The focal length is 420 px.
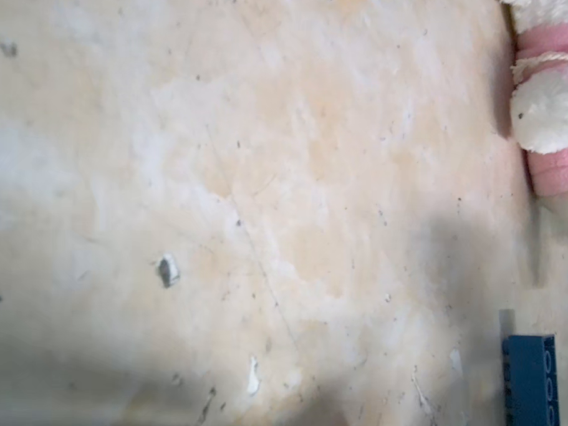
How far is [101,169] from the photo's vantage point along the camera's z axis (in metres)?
0.094

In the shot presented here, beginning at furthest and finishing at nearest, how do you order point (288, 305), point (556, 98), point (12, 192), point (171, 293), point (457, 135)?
point (556, 98) → point (457, 135) → point (288, 305) → point (171, 293) → point (12, 192)

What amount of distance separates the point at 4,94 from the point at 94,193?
0.92 inches

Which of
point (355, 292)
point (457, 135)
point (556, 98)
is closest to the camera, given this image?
point (355, 292)

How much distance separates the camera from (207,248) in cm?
11.1

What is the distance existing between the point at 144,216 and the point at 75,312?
26 mm

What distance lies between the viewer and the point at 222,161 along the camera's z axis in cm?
12.0

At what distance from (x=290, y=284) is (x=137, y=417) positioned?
2.32 inches

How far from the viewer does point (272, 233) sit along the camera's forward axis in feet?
0.424

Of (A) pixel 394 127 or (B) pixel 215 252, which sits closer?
(B) pixel 215 252

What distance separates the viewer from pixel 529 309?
324 millimetres

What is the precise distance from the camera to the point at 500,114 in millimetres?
322

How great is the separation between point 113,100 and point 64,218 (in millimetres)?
29

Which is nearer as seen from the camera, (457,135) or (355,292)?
(355,292)

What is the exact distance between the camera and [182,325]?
102 millimetres

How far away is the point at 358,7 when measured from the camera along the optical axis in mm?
189

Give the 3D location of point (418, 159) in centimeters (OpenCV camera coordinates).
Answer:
(6.5, -2.3, 21.0)

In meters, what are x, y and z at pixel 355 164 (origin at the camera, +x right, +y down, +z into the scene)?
(0.027, -0.017, 0.169)

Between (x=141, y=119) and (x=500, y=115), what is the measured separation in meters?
0.294

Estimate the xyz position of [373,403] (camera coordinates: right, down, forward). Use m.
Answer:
(0.034, 0.069, 0.155)

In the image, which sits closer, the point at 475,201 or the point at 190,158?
the point at 190,158

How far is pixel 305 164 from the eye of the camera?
14.7 cm

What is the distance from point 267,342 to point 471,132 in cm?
21.1
